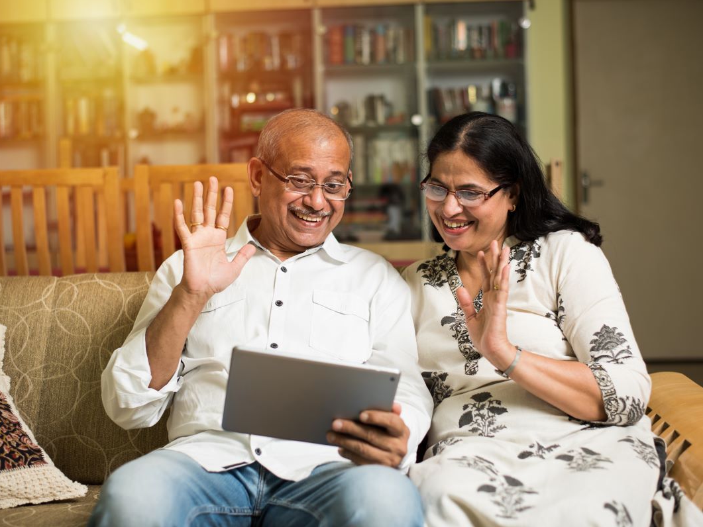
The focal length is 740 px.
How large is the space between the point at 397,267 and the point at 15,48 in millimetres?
3713

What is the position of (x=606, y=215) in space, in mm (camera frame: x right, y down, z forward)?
(1633, -308, 4781)

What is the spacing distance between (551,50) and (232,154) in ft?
6.71

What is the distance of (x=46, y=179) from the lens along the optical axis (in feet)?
8.72

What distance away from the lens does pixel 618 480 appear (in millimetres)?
1244

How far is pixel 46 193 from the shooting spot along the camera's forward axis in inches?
186

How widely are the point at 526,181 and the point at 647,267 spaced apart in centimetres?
350

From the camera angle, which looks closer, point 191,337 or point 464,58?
point 191,337

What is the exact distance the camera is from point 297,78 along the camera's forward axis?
4578mm

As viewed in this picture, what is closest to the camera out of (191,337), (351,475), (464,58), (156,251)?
(351,475)

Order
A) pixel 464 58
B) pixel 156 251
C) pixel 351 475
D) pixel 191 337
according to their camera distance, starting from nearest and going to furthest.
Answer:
pixel 351 475 < pixel 191 337 < pixel 156 251 < pixel 464 58

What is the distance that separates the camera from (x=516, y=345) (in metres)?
1.53

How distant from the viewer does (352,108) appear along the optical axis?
181 inches

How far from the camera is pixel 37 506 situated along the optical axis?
4.86 feet

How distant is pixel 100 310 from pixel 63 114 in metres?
3.31

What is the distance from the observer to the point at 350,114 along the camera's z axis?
4.59 meters

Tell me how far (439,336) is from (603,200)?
351cm

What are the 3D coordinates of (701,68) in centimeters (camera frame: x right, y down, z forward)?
(220, -123, 471)

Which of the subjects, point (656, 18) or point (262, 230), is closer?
point (262, 230)

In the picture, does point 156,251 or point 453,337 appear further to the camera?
point 156,251

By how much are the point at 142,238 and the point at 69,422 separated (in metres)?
0.93

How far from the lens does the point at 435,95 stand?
4531 mm

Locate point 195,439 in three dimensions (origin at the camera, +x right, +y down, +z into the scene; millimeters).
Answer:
(-304, 345, 1442)
